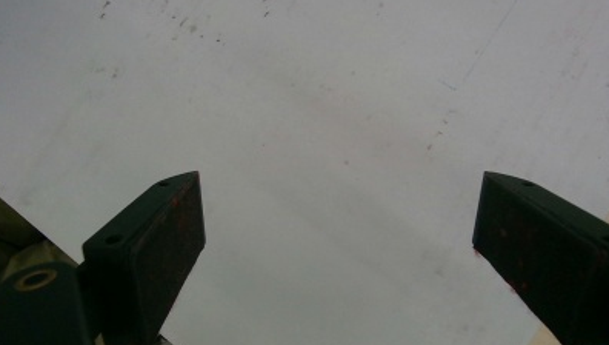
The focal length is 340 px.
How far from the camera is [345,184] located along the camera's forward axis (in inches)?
10.18

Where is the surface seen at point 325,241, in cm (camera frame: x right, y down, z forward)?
(1.6, 5.2, 25.3)

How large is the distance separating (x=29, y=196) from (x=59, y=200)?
0.028 metres

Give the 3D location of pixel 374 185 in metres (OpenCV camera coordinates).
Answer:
(0.054, 0.010, 0.256)

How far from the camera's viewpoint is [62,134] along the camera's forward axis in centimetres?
28.6

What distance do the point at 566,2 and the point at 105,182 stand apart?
40.2 centimetres

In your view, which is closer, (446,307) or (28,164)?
(446,307)

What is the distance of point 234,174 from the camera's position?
0.266 meters

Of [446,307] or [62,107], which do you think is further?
[62,107]

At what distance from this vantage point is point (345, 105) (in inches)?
10.54

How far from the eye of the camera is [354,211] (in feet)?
0.836

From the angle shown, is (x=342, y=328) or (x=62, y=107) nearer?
(x=342, y=328)

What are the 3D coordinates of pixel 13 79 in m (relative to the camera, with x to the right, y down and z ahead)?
(-0.261, -0.083, 0.299)

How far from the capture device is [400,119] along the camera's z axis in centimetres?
26.2

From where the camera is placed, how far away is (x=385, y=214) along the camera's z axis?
25.2 cm

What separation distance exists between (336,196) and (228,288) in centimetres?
10.7

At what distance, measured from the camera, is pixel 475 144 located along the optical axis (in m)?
0.253

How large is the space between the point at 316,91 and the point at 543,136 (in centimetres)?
17.7

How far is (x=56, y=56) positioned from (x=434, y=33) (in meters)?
0.331

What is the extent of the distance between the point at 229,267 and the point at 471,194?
189 millimetres

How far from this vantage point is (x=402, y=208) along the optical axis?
25.2 centimetres
